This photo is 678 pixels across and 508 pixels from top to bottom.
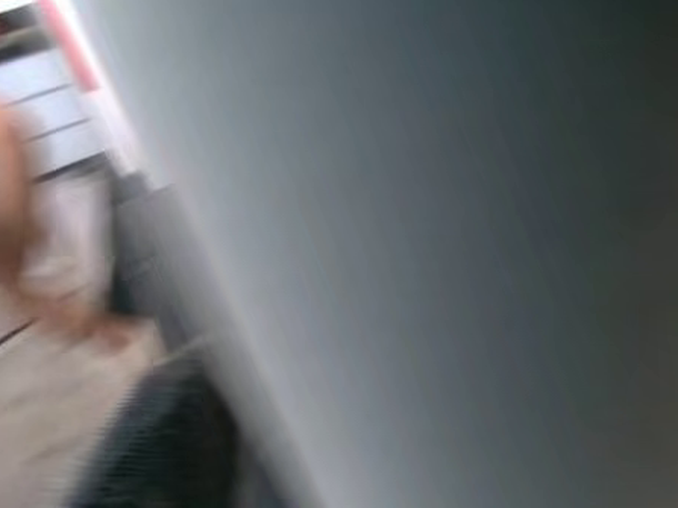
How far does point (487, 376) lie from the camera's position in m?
0.053

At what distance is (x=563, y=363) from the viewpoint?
0.166ft

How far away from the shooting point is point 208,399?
2.63 inches

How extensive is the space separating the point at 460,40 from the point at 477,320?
0.022 meters

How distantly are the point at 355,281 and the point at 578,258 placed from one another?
0.019 meters

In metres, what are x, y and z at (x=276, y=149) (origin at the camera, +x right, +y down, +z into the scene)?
(-0.005, -0.009, 0.053)

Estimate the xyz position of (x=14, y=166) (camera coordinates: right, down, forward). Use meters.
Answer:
(-0.453, -0.122, 0.912)

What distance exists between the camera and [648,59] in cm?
4.2

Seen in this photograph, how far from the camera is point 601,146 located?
45mm

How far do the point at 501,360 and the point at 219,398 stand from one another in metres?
0.032

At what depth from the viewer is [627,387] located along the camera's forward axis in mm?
51

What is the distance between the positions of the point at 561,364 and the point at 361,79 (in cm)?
2.9

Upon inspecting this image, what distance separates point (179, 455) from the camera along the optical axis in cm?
6.3

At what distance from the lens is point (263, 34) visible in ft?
0.154

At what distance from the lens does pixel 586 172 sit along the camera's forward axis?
46mm

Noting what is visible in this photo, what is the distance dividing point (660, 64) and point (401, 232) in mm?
23

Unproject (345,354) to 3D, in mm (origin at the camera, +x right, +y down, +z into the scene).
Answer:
(1, 10, 59)
